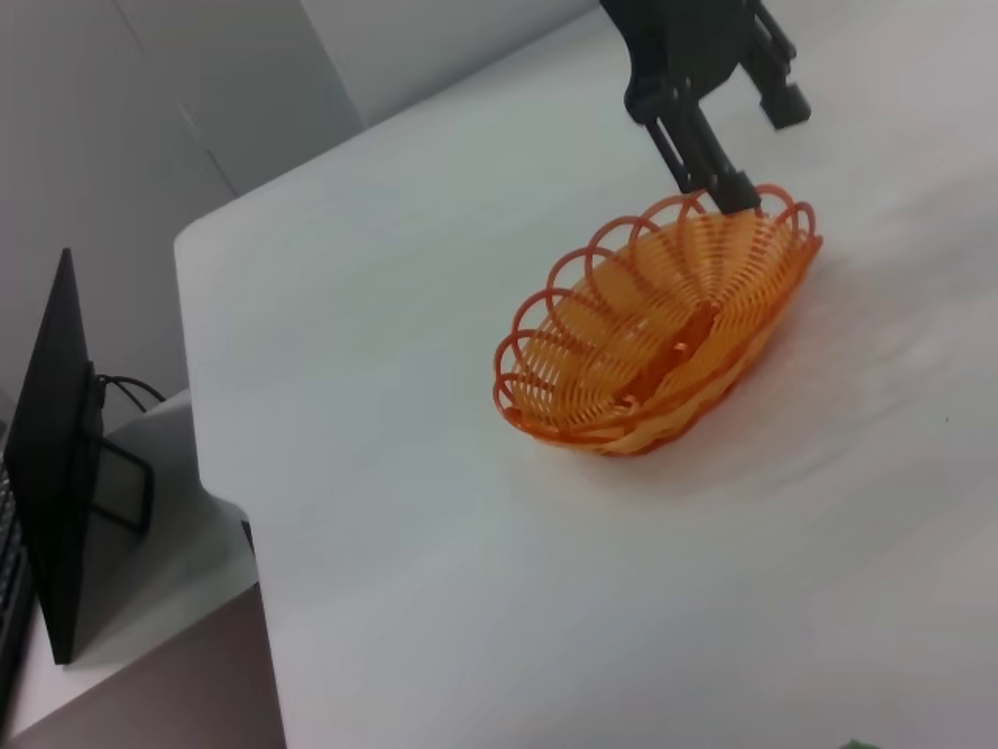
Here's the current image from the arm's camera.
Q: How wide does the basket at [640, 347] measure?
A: Roughly 154mm.
